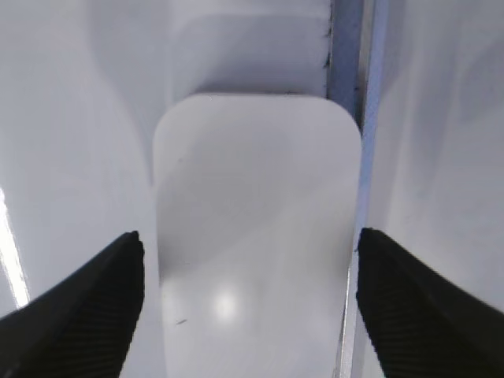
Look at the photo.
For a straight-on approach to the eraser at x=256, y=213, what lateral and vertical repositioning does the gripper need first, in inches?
Jog 0.1 in to the right and 0.6 in up.

